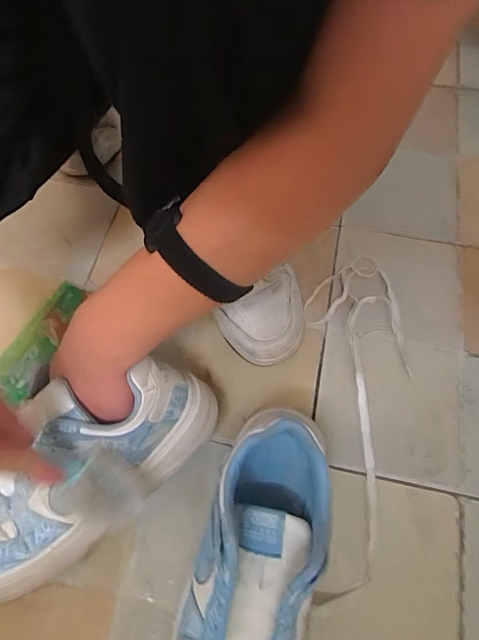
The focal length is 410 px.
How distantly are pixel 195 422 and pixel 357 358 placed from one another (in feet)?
0.641

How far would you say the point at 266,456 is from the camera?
0.391m

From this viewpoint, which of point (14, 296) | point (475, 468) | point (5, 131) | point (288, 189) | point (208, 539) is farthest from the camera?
point (14, 296)

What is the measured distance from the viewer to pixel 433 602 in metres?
0.383

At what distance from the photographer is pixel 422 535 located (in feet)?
1.331

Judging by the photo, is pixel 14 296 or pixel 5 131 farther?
pixel 14 296

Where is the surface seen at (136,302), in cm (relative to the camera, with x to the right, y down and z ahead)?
(-7.4, -1.2, 29.5)

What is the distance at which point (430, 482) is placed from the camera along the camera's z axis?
0.417 metres

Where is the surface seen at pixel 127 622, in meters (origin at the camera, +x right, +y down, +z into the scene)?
(-0.101, 0.274, 0.373)

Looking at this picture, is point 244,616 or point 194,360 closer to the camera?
point 244,616

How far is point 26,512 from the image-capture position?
1.133 ft

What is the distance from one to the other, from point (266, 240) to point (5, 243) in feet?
1.378

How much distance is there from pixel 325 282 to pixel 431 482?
0.813 feet

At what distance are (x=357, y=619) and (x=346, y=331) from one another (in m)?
0.279

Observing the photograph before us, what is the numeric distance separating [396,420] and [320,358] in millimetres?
102

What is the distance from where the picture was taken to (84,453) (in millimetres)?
339

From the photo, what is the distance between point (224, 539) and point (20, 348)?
310 millimetres

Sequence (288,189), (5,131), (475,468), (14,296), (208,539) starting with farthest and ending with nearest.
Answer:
1. (14,296)
2. (475,468)
3. (208,539)
4. (5,131)
5. (288,189)

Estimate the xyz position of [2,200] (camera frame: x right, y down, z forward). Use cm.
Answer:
(-18.4, -9.3, 32.0)

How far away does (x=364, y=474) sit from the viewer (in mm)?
418

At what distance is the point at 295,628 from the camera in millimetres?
308

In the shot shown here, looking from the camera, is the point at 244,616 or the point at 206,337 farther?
the point at 206,337

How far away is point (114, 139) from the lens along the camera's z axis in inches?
22.65
